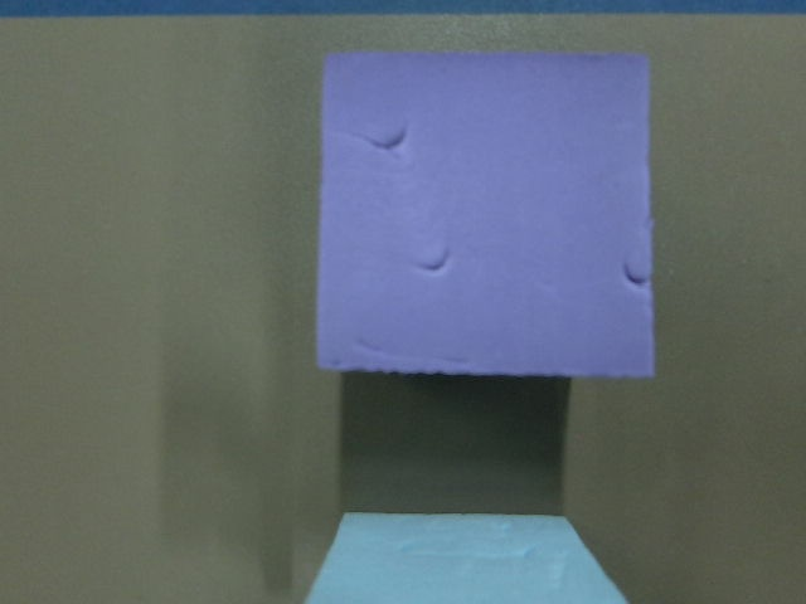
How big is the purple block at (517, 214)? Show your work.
Real size ~ 6.0 cm
Edge pixels: (321, 214), (649, 214)
Apparent size = 649 - 321 = 328 px
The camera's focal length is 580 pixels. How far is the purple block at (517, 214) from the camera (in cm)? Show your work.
Depth = focal length * real size / apparent size = 580 * 6.0 / 328 = 10.6 cm
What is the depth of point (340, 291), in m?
0.109
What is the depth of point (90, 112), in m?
0.176
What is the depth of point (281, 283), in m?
0.170
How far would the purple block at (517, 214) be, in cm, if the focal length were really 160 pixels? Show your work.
Depth = focal length * real size / apparent size = 160 * 6.0 / 328 = 2.9 cm
